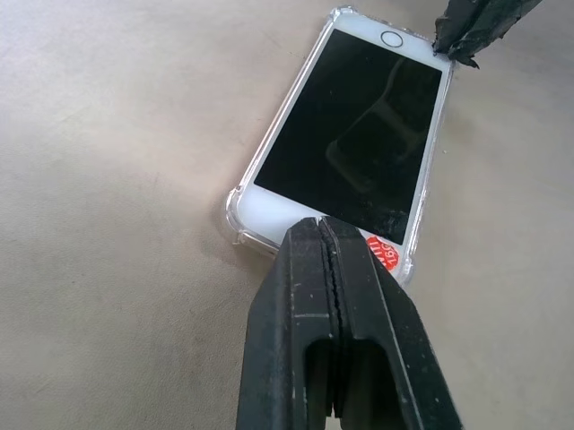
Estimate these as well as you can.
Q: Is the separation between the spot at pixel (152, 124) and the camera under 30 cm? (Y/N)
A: Y
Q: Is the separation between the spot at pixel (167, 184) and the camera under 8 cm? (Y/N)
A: N
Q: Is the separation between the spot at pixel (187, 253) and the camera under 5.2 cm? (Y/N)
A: N
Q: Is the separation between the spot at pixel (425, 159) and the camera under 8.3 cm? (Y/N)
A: N
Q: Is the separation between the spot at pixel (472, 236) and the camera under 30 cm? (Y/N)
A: Y
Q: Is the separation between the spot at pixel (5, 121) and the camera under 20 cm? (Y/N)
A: Y
